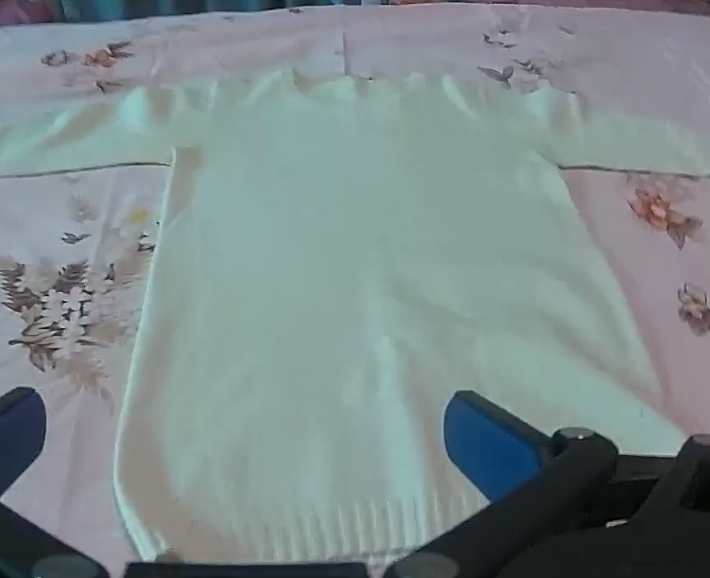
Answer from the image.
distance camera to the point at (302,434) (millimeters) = 347
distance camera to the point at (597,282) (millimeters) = 455
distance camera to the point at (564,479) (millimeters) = 90
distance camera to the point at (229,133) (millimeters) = 584
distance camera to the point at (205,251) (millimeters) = 459
